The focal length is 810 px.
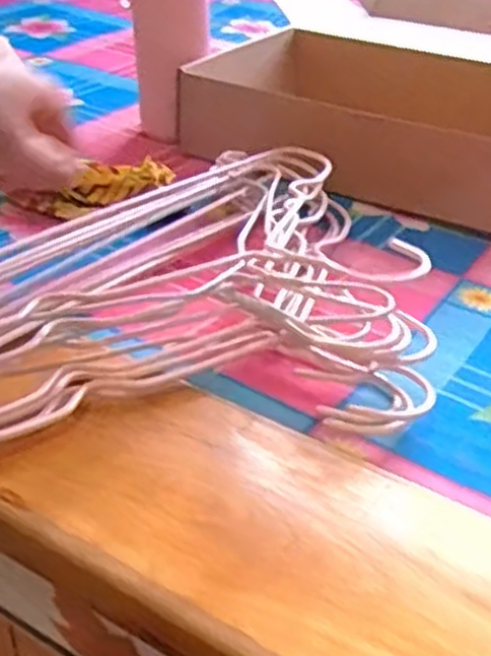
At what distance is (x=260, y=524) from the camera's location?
391mm

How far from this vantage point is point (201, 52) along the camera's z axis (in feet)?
2.741

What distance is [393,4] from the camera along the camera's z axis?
121.8 centimetres

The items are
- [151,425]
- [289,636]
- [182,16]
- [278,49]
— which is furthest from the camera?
[278,49]

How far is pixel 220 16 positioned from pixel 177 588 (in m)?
1.251

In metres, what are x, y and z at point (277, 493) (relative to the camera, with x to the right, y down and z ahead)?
(0.016, 0.084, 0.410)

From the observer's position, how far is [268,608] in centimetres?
35.4

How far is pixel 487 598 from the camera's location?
1.195 feet

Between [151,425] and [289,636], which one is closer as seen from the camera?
[289,636]

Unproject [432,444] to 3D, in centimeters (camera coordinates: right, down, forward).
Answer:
(10.8, 6.7, 46.5)

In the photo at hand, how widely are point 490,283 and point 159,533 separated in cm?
39.5

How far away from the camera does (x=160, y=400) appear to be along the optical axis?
47.1cm

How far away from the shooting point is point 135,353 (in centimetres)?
48.3

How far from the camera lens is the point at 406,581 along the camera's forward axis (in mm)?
369

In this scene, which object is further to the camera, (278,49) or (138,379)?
(278,49)

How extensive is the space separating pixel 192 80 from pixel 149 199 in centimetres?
21.9

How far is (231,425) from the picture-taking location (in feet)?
1.513

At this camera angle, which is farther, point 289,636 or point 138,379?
point 138,379

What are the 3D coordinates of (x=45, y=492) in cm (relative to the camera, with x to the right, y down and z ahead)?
(-10.0, 8.2, 40.5)

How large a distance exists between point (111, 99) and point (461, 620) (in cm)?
86.8

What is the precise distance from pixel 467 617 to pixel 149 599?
0.462ft

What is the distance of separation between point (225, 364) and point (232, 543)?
0.482 feet

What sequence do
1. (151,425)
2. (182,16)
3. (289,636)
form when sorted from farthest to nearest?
(182,16) → (151,425) → (289,636)
